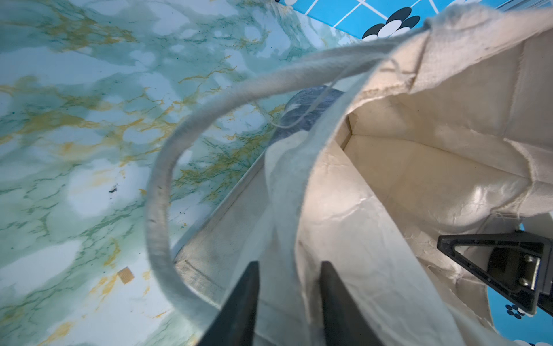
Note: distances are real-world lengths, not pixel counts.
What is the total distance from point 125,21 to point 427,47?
26.2 cm

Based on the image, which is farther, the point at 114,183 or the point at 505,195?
the point at 505,195

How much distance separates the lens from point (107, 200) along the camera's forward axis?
0.16 metres

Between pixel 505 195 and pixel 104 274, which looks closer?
pixel 104 274

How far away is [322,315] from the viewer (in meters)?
0.08

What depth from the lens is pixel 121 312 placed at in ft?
0.52

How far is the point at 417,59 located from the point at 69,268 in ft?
0.85

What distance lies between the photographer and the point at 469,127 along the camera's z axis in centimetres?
17.8

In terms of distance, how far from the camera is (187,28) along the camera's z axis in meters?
0.23

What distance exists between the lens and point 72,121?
0.521 feet

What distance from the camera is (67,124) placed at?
157 mm

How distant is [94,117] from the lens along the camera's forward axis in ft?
0.55

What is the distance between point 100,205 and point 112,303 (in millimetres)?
75

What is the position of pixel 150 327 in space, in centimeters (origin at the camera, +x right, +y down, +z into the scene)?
(-11.7, 13.4, 16.8)

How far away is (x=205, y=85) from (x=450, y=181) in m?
0.32

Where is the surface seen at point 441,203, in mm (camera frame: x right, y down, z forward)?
(202, 50, 249)
